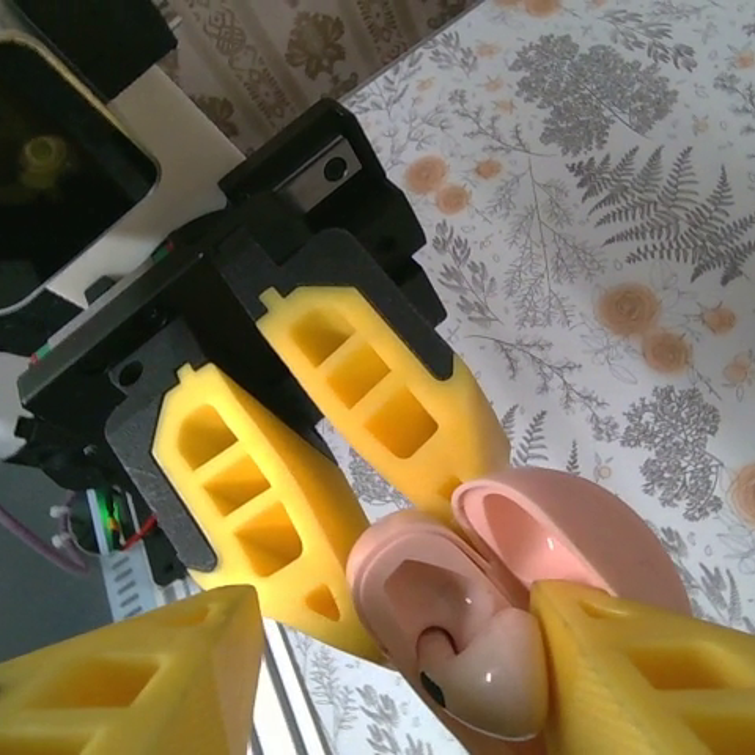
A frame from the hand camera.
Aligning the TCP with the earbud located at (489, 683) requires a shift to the right.
